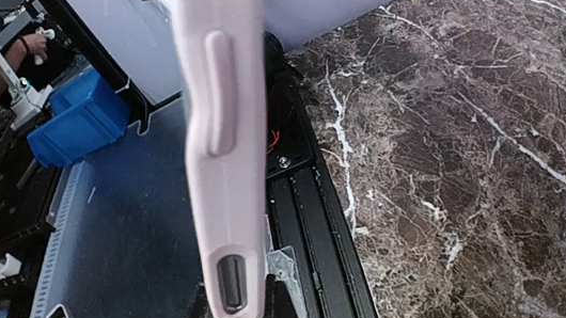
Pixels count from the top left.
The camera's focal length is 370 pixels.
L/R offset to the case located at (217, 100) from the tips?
left 0.3 centimetres
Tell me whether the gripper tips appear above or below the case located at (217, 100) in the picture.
below
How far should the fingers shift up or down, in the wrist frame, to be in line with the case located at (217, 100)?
up 6.6 centimetres
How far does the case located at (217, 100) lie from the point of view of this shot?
5.2 centimetres
